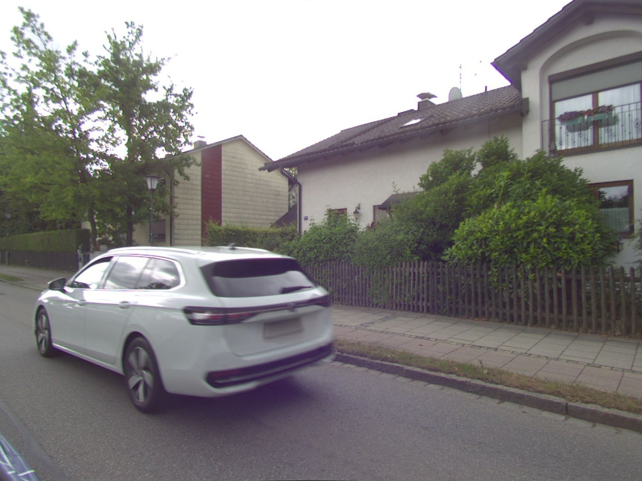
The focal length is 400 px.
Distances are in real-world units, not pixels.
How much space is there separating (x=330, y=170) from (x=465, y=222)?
24.5 ft

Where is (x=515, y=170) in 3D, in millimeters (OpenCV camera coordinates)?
(3831, -1336, 7981)

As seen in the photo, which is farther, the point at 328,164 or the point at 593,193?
the point at 328,164

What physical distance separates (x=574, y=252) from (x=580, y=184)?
238 cm

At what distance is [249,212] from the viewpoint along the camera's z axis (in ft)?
90.3

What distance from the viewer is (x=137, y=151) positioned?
22.3 metres

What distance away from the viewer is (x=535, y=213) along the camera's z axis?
688 cm

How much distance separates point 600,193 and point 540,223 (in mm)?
4157

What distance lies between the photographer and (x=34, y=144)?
18.7m

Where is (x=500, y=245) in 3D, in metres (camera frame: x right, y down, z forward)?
(3.14, 0.08, 7.09)

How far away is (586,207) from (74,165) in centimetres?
2049

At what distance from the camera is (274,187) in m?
29.2

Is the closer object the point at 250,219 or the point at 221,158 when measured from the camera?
the point at 221,158

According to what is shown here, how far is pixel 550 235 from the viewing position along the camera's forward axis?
6595mm

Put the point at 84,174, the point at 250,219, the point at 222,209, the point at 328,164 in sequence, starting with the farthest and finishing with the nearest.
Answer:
the point at 250,219
the point at 222,209
the point at 84,174
the point at 328,164

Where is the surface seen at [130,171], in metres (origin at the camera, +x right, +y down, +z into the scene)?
(-9.68, -3.38, 20.02)

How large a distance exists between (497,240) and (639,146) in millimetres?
4825

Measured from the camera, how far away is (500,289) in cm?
702

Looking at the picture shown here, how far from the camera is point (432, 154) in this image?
41.6ft

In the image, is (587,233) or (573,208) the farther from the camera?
(573,208)

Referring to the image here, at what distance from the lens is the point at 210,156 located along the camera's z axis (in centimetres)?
2528

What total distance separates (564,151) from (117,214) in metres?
19.6

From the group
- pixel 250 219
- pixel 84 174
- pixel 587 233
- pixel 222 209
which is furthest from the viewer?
pixel 250 219
